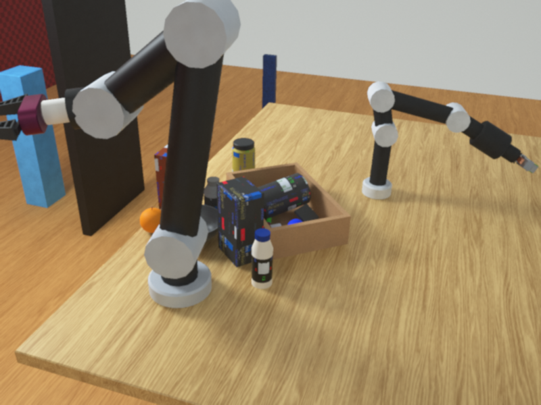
In this image, the depth of the box at (x=239, y=218) is roughly 42.7 in.
Seen from the camera, the tile at (x=306, y=213) lies at a depth of 49.3 in.
From the jar at (x=285, y=195) to the tile at (x=306, y=213) it is 2.7 in.
